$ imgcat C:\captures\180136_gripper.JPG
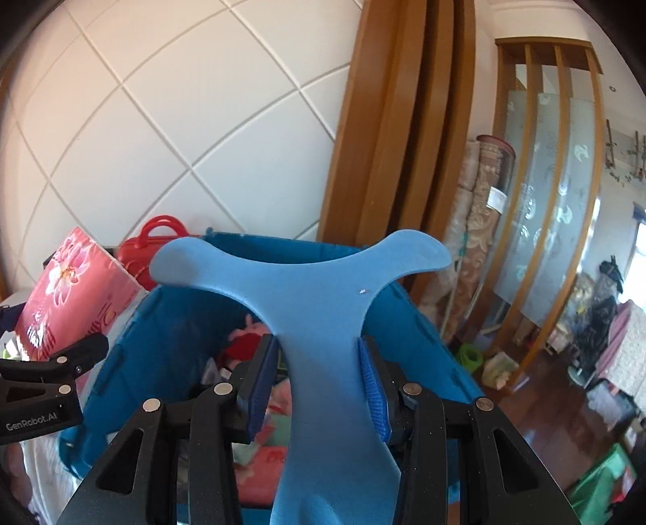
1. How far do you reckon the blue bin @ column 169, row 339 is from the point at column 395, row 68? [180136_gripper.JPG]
0.873 m
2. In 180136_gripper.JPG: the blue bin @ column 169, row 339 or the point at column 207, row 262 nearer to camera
the point at column 207, row 262
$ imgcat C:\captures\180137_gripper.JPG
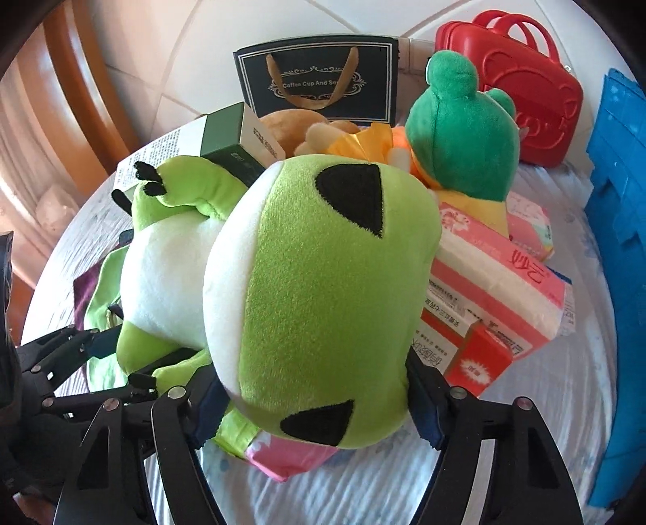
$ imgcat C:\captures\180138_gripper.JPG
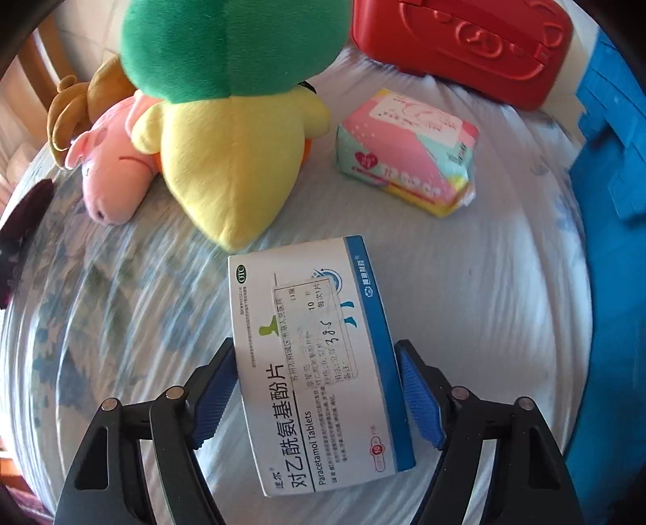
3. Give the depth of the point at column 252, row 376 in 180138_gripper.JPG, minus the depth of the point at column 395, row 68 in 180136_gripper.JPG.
-0.437 m
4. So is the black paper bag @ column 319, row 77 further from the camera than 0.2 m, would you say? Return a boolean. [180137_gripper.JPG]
true
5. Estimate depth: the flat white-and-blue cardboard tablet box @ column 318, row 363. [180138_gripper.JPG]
0.096 m
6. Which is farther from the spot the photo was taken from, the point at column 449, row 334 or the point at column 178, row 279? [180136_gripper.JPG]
the point at column 449, row 334
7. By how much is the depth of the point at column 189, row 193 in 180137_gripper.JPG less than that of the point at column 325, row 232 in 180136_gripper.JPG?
0.648 m
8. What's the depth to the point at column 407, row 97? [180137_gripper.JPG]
0.396 m
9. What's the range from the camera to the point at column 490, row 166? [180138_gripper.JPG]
0.157 m
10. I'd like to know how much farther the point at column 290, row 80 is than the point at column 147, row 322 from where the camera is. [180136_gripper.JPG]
0.345 m
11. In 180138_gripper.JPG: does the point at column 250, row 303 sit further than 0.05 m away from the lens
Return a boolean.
true
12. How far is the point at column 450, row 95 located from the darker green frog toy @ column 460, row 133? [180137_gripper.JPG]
0.027 m
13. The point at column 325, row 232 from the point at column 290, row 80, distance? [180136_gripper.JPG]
0.503 m
